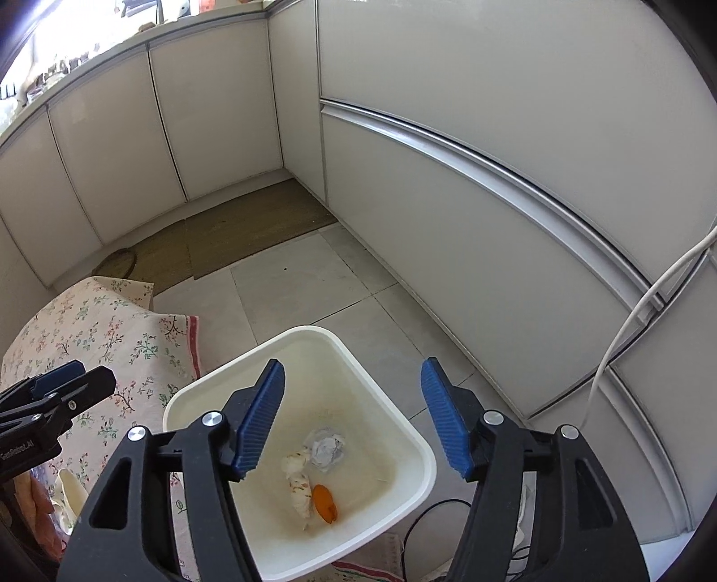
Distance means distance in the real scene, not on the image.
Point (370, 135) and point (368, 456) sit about 0.563 metres from each other.
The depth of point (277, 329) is 0.615 metres.
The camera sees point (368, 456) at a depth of 0.405 metres.
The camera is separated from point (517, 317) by 0.332 metres.
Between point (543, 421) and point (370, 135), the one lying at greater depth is point (370, 135).
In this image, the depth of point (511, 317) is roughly 0.343 metres.
